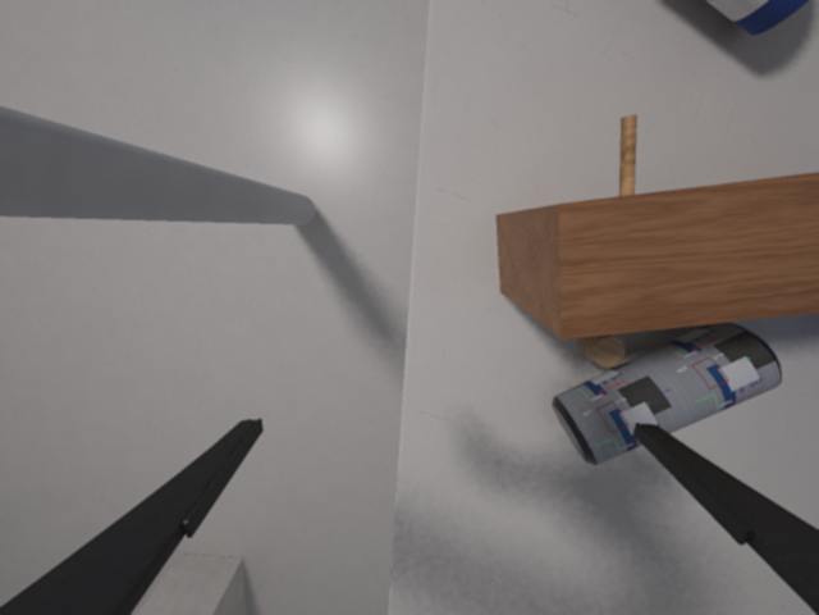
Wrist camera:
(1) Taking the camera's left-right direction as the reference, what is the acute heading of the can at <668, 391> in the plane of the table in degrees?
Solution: 29
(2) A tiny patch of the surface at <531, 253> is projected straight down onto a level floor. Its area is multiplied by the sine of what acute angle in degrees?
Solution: 0
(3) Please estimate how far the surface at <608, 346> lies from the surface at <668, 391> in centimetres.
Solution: 4.3
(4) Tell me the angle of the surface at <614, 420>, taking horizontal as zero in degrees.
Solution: 27
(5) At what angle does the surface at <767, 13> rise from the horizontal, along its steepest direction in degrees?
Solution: 80
